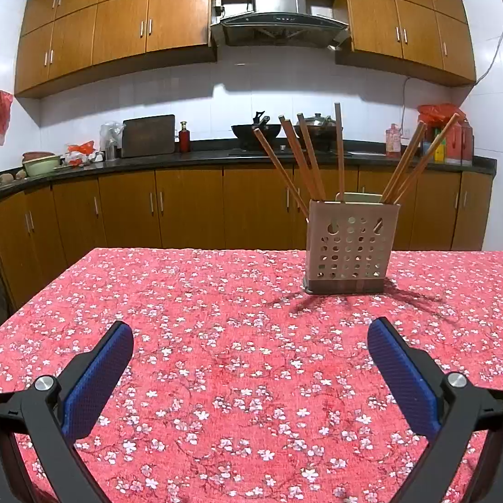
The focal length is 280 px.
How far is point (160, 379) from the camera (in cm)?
25.4
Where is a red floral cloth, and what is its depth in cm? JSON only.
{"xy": [250, 407], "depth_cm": 22.6}
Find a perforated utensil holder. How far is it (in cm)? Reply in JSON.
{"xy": [352, 235], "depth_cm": 38.1}
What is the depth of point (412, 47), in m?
1.38
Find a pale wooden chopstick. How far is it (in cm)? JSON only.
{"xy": [321, 187], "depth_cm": 35.3}
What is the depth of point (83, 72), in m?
1.48
